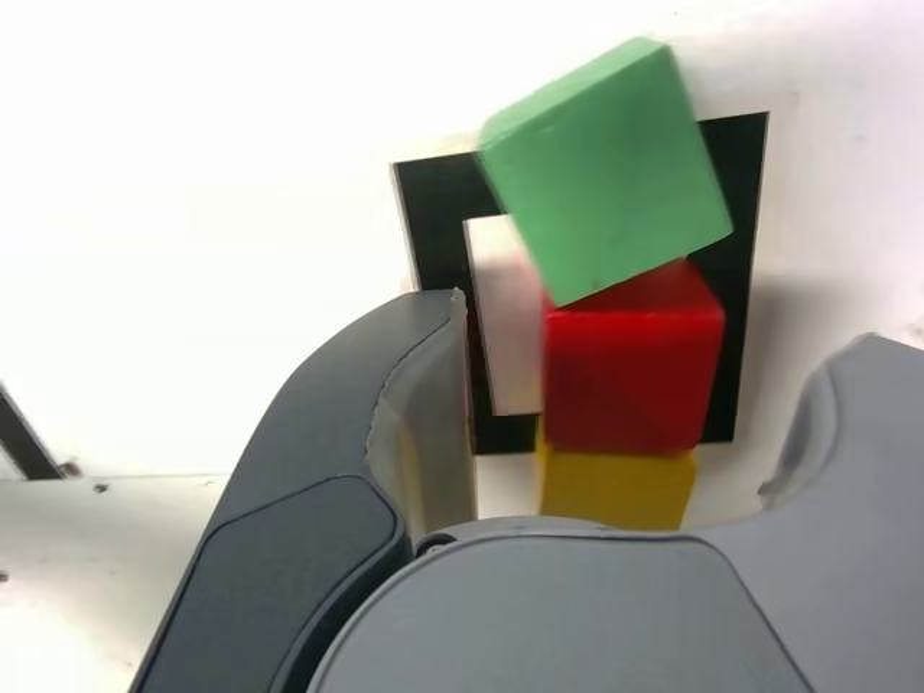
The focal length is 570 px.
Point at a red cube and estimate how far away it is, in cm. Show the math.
Location: (630, 350)
Edge pixels: (545, 357), (718, 357)
Size in pixels = 718 - 545 = 173 px
Real size ~ 4.0 cm
Depth = focal length * real size / size in pixels = 570 * 4.0 / 173 = 13.2 cm
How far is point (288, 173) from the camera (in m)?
0.160
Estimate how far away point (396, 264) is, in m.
0.171
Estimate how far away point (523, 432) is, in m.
0.198
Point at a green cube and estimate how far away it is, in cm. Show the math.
Location: (598, 166)
Edge pixels: (508, 212), (698, 130)
Size in pixels = sqrt((698 - 508)**2 + (212 - 130)**2) = 207 px
Real size ~ 3.9 cm
Depth = focal length * real size / size in pixels = 570 * 3.9 / 207 = 10.7 cm
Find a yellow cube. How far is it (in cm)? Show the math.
Location: (627, 491)
Edge pixels: (539, 466), (687, 498)
Size in pixels = sqrt((687 - 539)**2 + (498 - 466)**2) = 151 px
Real size ~ 4.1 cm
Depth = focal length * real size / size in pixels = 570 * 4.1 / 151 = 15.5 cm
